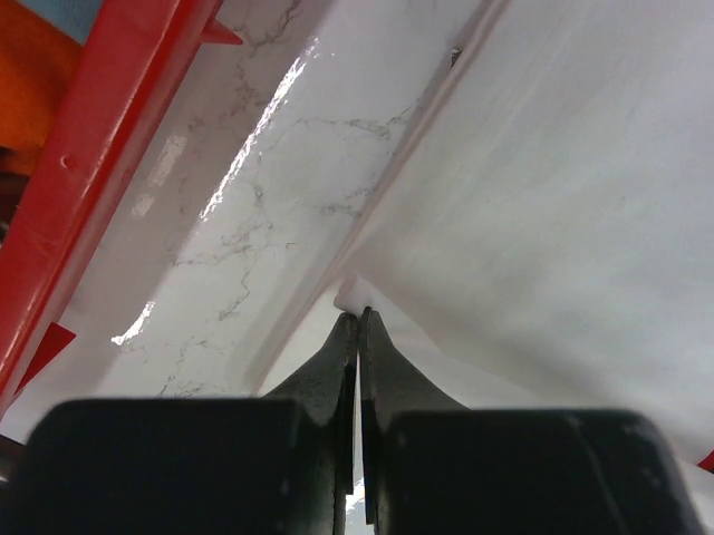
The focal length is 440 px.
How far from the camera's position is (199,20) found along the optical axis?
88mm

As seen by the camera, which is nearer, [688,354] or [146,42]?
[146,42]

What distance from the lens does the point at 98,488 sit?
1.19 inches

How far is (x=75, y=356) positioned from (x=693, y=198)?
28.2 centimetres

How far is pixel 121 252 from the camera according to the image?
18.6 cm

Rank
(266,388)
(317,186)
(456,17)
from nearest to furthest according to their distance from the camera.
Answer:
(456,17) → (317,186) → (266,388)

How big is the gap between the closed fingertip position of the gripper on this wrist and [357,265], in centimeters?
4.3

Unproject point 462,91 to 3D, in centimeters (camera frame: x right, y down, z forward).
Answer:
(3.6, -6.4, 15.8)

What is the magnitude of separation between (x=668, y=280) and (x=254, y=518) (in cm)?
21.0

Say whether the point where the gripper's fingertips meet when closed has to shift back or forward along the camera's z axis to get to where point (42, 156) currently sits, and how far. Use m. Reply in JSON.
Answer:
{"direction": "back", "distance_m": 0.058}

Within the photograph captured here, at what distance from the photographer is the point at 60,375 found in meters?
0.21

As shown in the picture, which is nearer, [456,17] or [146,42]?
[146,42]

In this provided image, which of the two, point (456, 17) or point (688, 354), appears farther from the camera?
point (688, 354)

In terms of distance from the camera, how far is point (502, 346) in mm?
202

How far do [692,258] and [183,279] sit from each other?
0.22 metres

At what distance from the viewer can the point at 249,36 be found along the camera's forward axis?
15.1 cm

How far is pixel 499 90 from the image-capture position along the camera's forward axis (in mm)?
157

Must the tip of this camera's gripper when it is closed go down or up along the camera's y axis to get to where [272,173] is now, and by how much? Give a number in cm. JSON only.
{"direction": "up", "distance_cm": 5.6}

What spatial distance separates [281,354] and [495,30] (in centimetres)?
16.0

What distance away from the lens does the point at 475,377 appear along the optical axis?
212mm

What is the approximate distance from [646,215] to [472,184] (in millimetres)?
73

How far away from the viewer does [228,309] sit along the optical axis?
19.7 cm

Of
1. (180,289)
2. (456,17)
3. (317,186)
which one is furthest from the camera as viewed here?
(180,289)

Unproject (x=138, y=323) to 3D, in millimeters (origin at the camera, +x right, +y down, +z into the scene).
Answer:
(-104, 25, 201)

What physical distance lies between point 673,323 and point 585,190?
0.08 meters

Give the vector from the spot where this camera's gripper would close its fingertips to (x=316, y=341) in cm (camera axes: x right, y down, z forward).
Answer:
(-2.0, 1.5, 5.6)

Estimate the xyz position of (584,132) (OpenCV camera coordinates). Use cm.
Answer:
(8.3, -5.1, 16.2)
